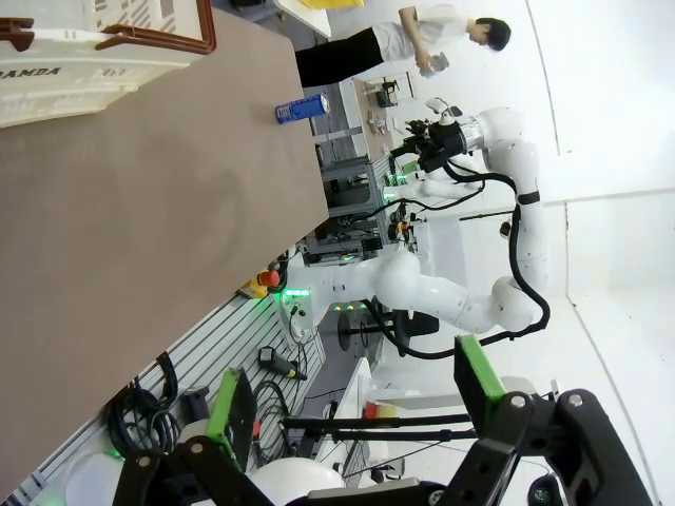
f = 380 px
The range from the camera to point (224, 366) is 0.82 m.
Point (322, 296) lies at roughly 1.10 m from the camera.
Measured from the camera, the farther of point (654, 278) and point (648, 395) is point (654, 278).
The photo places point (609, 303) at a depth of 3.98 m.
From where the picture was taken, point (592, 102) is about 3.53 m away.
Point (485, 237) sits 4.45 m from the camera.
